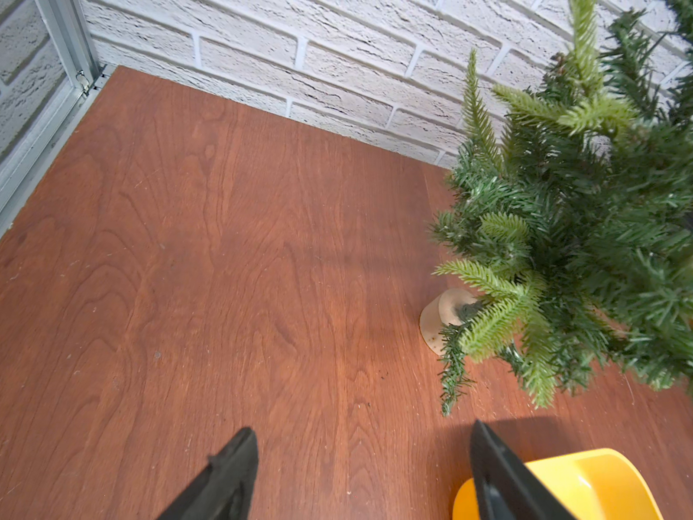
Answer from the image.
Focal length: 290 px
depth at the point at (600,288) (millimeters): 179
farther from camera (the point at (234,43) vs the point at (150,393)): point at (234,43)
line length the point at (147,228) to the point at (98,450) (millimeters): 207
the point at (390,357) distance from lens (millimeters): 356
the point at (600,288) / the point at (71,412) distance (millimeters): 412
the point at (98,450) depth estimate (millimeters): 246
